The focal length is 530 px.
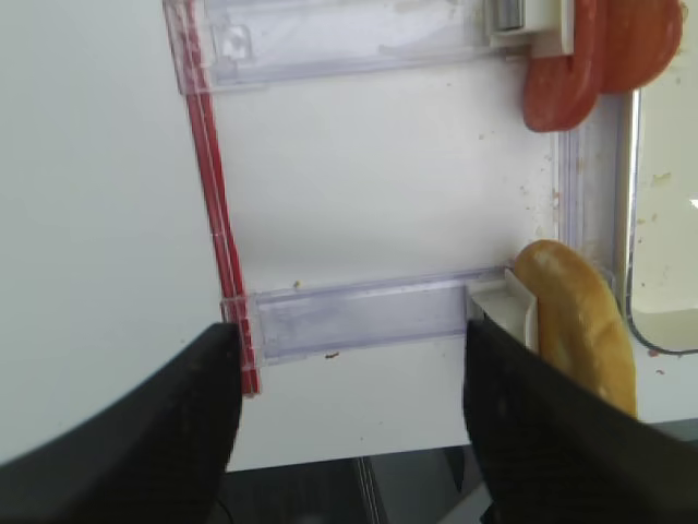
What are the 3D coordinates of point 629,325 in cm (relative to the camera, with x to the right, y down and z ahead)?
(13.7, 4.3, 26.4)

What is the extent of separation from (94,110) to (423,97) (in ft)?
0.474

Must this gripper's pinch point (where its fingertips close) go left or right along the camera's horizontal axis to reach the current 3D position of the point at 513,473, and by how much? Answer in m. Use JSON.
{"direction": "right", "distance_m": 0.027}

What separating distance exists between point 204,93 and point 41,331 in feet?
0.465

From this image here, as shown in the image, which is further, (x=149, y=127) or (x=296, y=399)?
(x=296, y=399)

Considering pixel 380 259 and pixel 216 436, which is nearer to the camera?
pixel 216 436

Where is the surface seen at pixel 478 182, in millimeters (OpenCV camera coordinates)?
(61, -26, 253)

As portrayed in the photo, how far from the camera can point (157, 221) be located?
0.819 feet

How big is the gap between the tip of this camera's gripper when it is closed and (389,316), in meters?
0.151

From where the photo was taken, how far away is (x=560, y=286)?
19.8 cm

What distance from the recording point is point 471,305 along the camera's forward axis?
0.261m

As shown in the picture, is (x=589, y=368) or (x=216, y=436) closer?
(x=216, y=436)

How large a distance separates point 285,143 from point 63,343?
148 mm

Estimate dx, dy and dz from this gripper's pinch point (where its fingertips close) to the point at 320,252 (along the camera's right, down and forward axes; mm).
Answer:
(-16, -20, 137)

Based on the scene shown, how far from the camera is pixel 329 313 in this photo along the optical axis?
268 mm

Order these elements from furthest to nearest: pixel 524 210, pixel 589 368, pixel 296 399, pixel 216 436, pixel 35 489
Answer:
pixel 296 399 → pixel 524 210 → pixel 589 368 → pixel 216 436 → pixel 35 489

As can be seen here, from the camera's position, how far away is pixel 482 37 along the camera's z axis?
0.768ft

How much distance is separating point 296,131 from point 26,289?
0.149 metres

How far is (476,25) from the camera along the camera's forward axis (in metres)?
0.232

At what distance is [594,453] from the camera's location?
6.7 centimetres

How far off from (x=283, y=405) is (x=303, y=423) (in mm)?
15

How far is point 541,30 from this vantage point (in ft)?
0.636

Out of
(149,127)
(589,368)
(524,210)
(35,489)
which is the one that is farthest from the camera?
(524,210)

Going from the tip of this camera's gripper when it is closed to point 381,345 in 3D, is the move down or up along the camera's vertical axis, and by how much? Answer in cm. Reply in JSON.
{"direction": "down", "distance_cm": 2.8}

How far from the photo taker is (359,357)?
277 mm

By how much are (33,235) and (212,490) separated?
19.7 cm

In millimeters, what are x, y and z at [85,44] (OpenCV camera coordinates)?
(-111, -81, 226)
